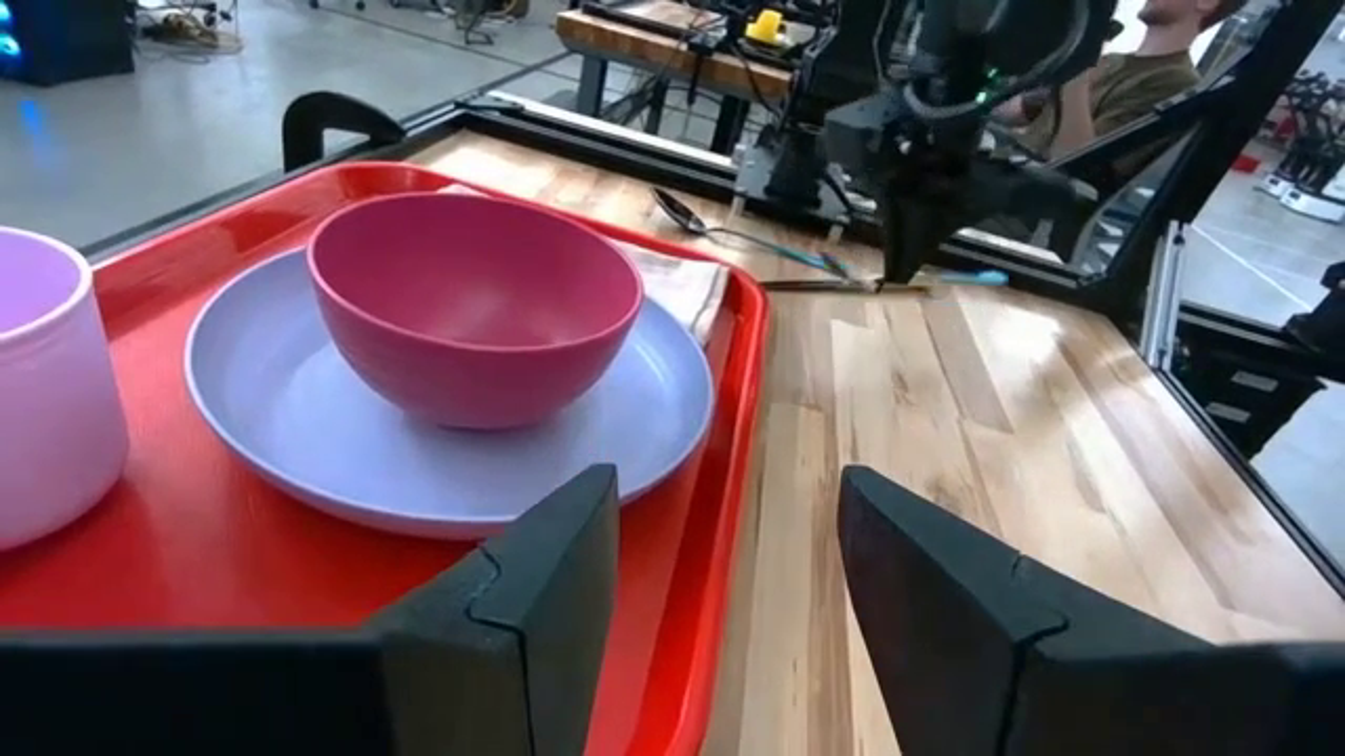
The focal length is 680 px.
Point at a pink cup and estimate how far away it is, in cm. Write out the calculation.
Pixel: (64, 421)
Opposite edges: (64, 244), (64, 523)
Span in the image = 523 - 244 = 279 px
True span: about 9.9 cm
Distance = focal length * true span / span in the image = 680 * 9.9 / 279 = 24.1 cm
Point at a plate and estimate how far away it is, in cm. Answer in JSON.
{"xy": [417, 479], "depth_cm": 30.4}
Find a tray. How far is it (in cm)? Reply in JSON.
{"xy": [198, 553], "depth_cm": 25.4}
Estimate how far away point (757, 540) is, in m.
0.33
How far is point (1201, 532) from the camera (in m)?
0.43
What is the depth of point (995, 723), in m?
0.06
